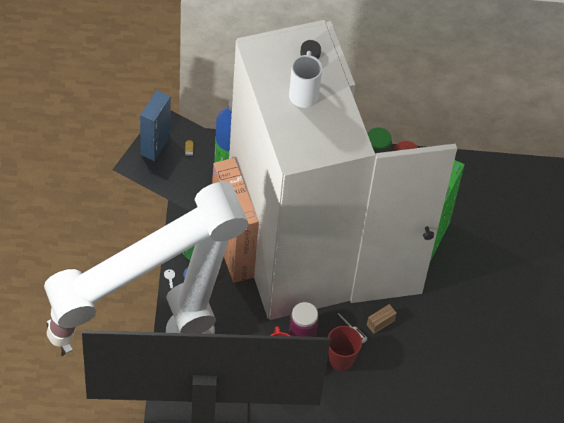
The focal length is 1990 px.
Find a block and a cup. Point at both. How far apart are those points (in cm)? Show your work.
Block: at (381, 319), depth ~ 495.4 cm
Cup: at (343, 347), depth ~ 493.9 cm
Difference in the image plane ~ 11.8 cm
Depth difference = 495.4 - 493.9 = 1.5 cm
Total distance = sqrt(difference in the image plane**2 + depth difference**2) = sqrt(11.8**2 + 1.5**2) = 11.9 cm
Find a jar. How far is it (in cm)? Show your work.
Location: (304, 320)
Edges: (290, 318), (317, 320)
Apparent span = sqrt((317 - 290)**2 + (320 - 318)**2) = 27 px
Actual span ~ 6.7 cm
Depth = focal length * actual span / apparent span = 1990 * 6.7 / 27 = 493.8 cm
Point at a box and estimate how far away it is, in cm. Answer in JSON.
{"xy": [155, 125], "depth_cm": 506.6}
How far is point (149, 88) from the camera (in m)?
6.440
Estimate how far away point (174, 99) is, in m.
6.423
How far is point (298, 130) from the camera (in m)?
4.452
